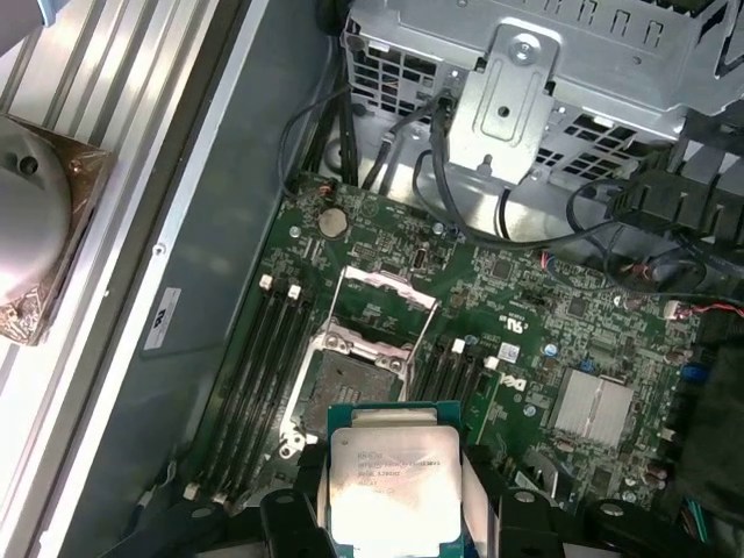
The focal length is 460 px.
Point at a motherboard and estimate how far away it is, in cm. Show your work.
Location: (373, 305)
Edge pixels: (235, 328), (665, 476)
Size in pixels = √((665 - 235)² + (476 - 328)²) = 455 px
Physical size ≈ 30.8 cm
Distance from the camera = focal length × physical size / size in pixels = 460 × 30.8 / 455 = 31.1 cm
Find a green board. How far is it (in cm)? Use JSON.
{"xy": [496, 297], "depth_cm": 32.2}
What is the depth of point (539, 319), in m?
0.32
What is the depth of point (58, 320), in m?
0.35
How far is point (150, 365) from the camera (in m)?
0.22
